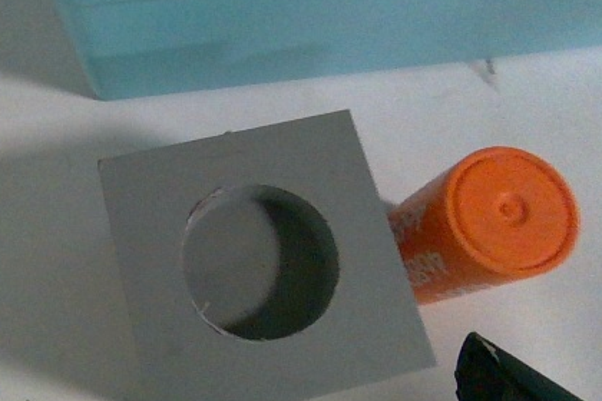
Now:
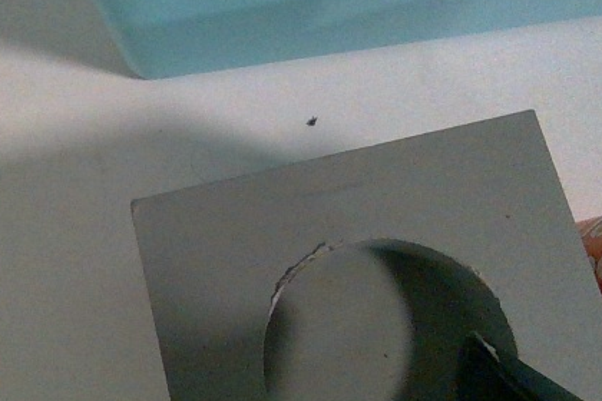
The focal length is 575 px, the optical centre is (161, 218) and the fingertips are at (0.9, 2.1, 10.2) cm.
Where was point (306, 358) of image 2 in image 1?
[210, 268]
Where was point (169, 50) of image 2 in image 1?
[122, 78]
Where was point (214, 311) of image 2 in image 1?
[150, 229]
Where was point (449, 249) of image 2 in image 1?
[297, 191]
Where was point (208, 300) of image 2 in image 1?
[147, 222]
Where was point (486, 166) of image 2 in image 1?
[319, 143]
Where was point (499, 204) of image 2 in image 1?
[326, 165]
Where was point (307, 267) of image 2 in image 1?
[210, 203]
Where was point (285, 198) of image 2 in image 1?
[196, 159]
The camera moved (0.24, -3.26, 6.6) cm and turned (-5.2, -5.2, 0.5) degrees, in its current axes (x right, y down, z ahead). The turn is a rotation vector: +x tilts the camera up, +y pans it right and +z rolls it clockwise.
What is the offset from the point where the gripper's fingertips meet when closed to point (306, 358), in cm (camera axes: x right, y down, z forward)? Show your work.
In image 1: (210, 268)
Lens distortion: small
Corrected for the turn = (210, 268) rotated by (5.2, 5.2, -0.5) degrees = (263, 215)
Parallax in y = 215 − 358 = -143 px
Pixels from centre = 215 − 218 = -3 px
Depth = (focal length × move down − pixels from centre × move ahead) / parallax = (575 × (-3.26) − (-3) × 6.6) / (-143) = (-1874.5 − (-19.8)) / (-143) = -1854.7 / (-143) = 13.0 cm
Right of the camera = (x − centre x) × depth / focal length = (306 − 161) × 13.0 / 575 = 3.3 cm
Down from the camera = (y − centre y) × depth / focal length = (358 − 218) × 13.0 / 575 = 3.2 cm
Offset = (right, down, depth) − fingertips = (3.3, 3.2, 13.0) − (0.9, 2.1, 10.2) = (2.4, 1.1, 2.8) cm
Would the fingertips close on that exact spot? no
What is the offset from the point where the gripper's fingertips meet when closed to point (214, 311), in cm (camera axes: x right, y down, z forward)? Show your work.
In image 1: (150, 229)
Lens distortion: small
Corrected for the turn = (150, 229) rotated by (5.2, 5.2, -0.5) degrees = (202, 177)
Parallax in y = 177 − 311 = -134 px
Pixels from centre = 177 − 218 = -41 px
Depth = (focal length × move down − pixels from centre × move ahead) / parallax = (575 × (-3.26) − (-41) × 6.6) / (-134) = (-1874.5 − (-270.6)) / (-134) = -1603.9 / (-134) = 12.0 cm
Right of the camera = (x − centre x) × depth / focal length = (214 − 161) × 12.0 / 575 = 1.1 cm
Down from the camera = (y − centre y) × depth / focal length = (311 − 218) × 12.0 / 575 = 1.9 cm
Offset = (right, down, depth) − fingertips = (1.1, 1.9, 12.0) − (0.9, 2.1, 10.2) = (0.2, -0.2, 1.8) cm
Would the fingertips close on that exact spot? no
